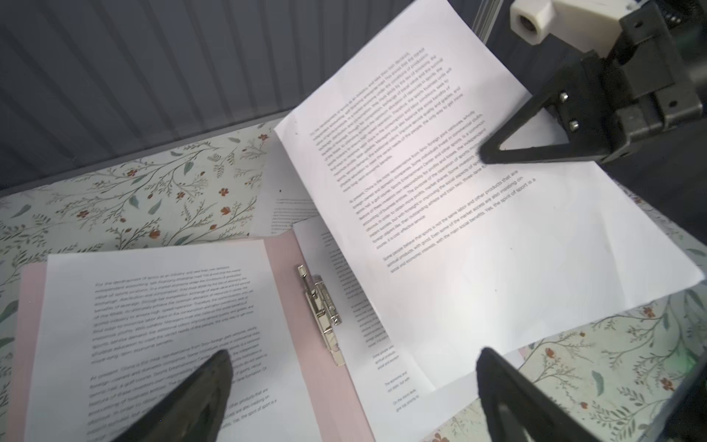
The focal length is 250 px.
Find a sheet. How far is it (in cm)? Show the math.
Position in the image: (489, 255)
Edge pixels: (332, 77), (560, 331)
Apparent size = √((560 − 332)² + (331 − 77)²) = 341 px
Actual size ≈ 29.6 cm
Distance = focal length × actual size / apparent size = 250 × 29.6 / 341 = 21.7 cm
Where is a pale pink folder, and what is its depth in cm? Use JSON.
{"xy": [340, 415], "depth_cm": 27.8}
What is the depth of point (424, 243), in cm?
21.8
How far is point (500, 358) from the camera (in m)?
0.085
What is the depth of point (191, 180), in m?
0.448
